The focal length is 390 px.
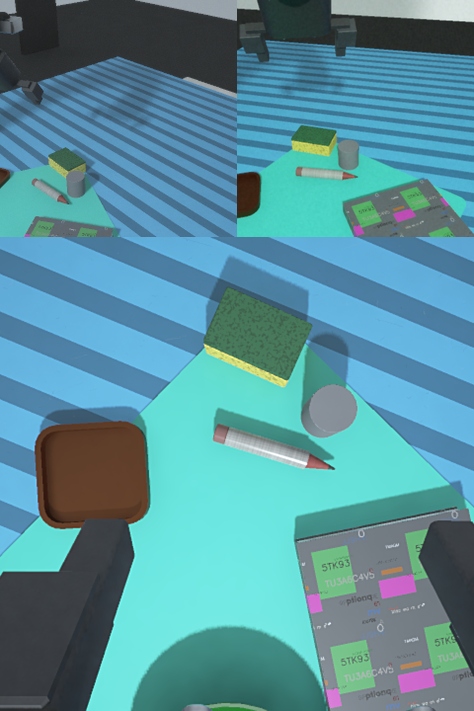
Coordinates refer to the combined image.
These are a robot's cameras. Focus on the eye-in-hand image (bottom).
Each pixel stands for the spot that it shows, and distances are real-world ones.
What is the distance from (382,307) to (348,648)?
0.33m

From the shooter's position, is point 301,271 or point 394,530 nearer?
point 394,530

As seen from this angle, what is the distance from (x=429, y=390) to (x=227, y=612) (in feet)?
0.98

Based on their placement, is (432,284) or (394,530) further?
(432,284)

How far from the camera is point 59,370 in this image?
15.15 inches

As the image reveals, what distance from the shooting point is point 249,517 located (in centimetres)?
38.2

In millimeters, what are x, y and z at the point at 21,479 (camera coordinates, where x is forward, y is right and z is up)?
(384, -212, -5)

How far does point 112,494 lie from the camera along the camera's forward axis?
0.38 m

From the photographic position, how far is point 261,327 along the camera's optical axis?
1.147ft

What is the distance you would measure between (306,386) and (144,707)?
35.3cm

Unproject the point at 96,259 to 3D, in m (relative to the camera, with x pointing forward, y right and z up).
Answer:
(0.386, -0.139, 0.212)

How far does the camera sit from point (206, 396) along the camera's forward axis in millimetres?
383

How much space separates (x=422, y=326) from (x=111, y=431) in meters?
0.33

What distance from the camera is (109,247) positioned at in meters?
0.39

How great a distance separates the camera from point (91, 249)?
1.266ft

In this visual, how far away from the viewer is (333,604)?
1.182 ft

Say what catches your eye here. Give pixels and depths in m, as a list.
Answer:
- tray (92, 473): 0.379 m
- cylinder (329, 411): 0.336 m
- marker (268, 449): 0.364 m
- sponge (256, 337): 0.350 m
- book (384, 621): 0.360 m
